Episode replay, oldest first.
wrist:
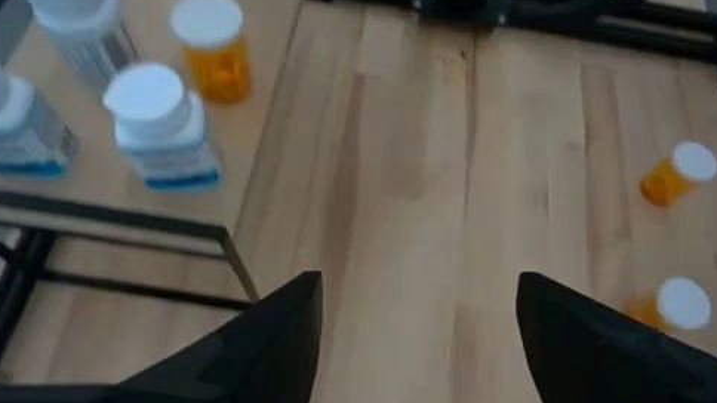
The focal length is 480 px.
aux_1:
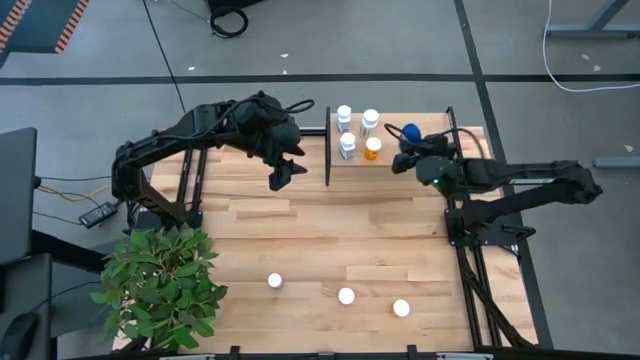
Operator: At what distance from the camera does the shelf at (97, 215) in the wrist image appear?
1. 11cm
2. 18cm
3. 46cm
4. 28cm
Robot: 4
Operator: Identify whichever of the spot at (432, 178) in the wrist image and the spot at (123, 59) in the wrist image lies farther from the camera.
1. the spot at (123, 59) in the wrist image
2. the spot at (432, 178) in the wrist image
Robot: 2
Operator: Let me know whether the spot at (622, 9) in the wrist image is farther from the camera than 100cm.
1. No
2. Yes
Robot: 1
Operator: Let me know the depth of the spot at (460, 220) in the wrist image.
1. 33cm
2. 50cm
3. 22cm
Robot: 2
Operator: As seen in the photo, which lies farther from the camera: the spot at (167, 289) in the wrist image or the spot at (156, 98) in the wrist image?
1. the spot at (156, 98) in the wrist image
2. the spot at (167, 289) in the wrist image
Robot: 2
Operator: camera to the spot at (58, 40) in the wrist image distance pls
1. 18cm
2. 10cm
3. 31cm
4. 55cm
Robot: 3
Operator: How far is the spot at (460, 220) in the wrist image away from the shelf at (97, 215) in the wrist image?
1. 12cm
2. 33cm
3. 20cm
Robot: 2
